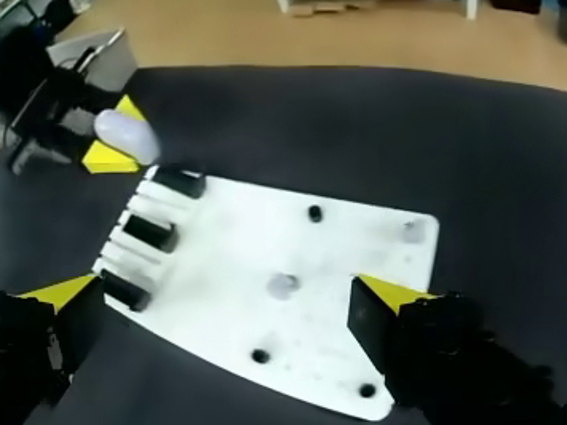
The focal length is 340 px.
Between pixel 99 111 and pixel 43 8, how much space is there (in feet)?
15.236

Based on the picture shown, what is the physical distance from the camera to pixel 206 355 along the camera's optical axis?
0.807 ft

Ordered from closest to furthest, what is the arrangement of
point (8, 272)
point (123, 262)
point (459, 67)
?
point (123, 262)
point (8, 272)
point (459, 67)

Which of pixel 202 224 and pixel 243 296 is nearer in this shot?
pixel 243 296

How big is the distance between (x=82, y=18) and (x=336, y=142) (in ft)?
14.130

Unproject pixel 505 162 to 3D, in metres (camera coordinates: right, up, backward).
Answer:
(0.207, 0.037, -0.262)

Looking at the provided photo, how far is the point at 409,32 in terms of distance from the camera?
4.818 ft

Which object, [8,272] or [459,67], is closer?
[8,272]

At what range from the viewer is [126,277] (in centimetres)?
29.7

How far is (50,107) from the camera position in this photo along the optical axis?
22.6cm

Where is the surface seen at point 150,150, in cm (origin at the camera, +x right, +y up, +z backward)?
(-9.7, 4.4, -23.1)

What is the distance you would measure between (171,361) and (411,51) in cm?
160.6

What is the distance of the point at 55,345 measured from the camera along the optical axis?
6.5 centimetres

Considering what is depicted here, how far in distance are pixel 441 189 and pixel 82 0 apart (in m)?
4.792

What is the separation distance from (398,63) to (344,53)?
0.280 meters

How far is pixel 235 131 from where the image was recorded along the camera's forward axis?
36.3 centimetres

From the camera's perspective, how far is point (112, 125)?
21.7 centimetres

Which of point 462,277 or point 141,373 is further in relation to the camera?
point 141,373

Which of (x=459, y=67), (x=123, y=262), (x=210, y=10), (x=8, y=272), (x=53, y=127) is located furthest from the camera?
(x=210, y=10)

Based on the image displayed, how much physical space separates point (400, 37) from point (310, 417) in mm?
1712

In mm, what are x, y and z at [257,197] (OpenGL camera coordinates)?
(-23, 14, -306)

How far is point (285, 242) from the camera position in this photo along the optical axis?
278 mm

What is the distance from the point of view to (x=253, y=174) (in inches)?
12.92
